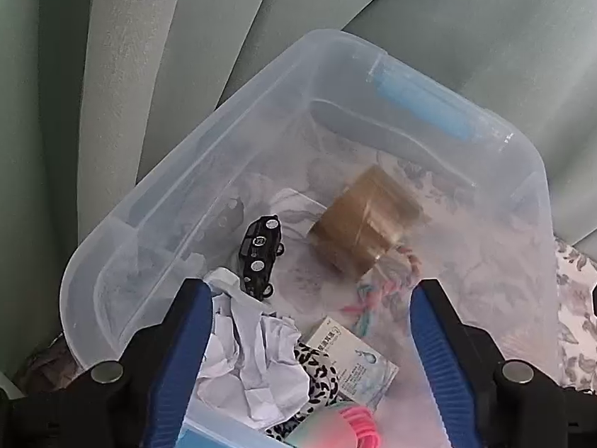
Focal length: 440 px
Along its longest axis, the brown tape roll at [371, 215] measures 8.1 centimetres.
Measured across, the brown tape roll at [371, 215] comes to 5.6 centimetres.
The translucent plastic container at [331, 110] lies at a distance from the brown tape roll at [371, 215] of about 10.0 centimetres.
